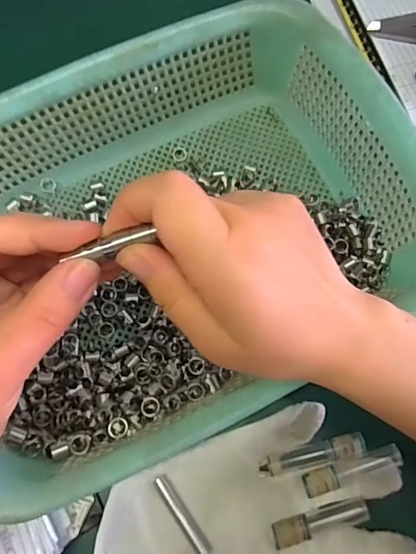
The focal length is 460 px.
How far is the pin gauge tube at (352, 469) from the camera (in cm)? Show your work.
Opposite edges: (304, 486), (400, 452)
True size: about 6.1 cm
Size in pixels = sqrt((400 - 304)^2 + (486 - 452)^2) = 102 px
Depth = focal length * true size / size in pixels = 460 * 6.1 / 102 = 27.5 cm
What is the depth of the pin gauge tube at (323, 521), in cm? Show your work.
Opposite edges: (273, 537), (367, 506)
True size: about 5.7 cm
Size in pixels = sqrt((367 - 273)^2 + (537 - 506)^2) = 99 px
Depth = focal length * true size / size in pixels = 460 * 5.7 / 99 = 26.5 cm
